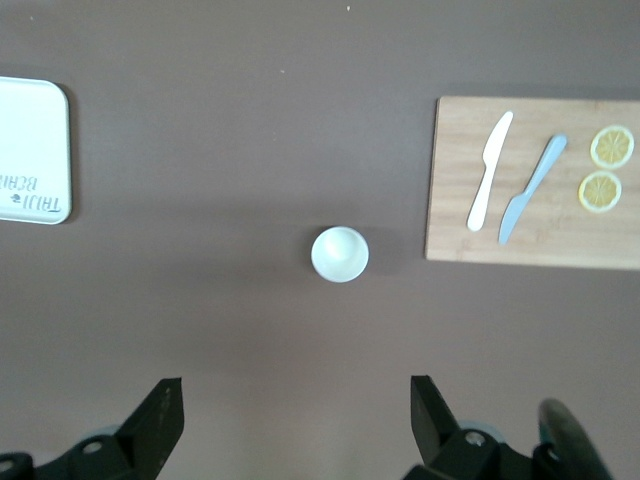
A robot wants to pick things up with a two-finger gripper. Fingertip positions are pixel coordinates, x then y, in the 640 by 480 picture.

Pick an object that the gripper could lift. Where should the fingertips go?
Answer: [[309, 247], [371, 251]]

